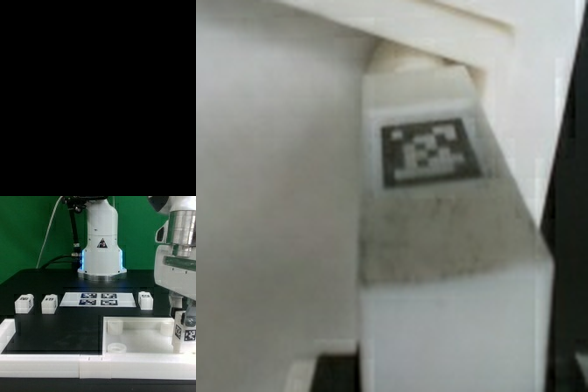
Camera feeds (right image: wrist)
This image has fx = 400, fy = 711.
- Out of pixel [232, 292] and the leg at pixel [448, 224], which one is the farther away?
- pixel [232, 292]
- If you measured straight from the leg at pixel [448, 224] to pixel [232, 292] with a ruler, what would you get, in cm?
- 12.4 cm
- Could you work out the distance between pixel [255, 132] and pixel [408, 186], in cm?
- 9.2 cm
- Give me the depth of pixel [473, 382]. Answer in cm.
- 6.4 cm
